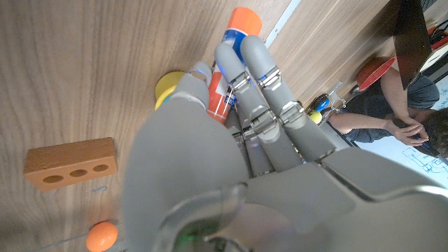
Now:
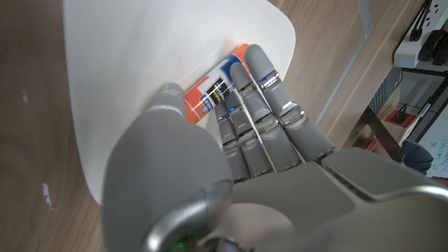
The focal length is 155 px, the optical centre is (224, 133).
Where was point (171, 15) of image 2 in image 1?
out of view
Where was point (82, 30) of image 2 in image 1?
out of view
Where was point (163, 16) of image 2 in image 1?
out of view
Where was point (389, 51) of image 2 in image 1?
out of view
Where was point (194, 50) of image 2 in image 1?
out of view
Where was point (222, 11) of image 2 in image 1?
out of view
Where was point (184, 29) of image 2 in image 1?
out of view
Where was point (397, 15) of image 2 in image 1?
out of view
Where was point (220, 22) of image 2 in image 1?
out of view
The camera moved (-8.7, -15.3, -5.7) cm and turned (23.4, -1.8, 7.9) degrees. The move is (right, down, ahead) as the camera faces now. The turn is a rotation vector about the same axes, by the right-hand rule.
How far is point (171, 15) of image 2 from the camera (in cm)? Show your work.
Match in image 1: out of view, so can't triangulate
Depth ≈ 12.0 cm
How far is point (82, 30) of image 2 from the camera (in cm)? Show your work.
Match in image 1: out of view, so can't triangulate
Depth ≈ 9.9 cm
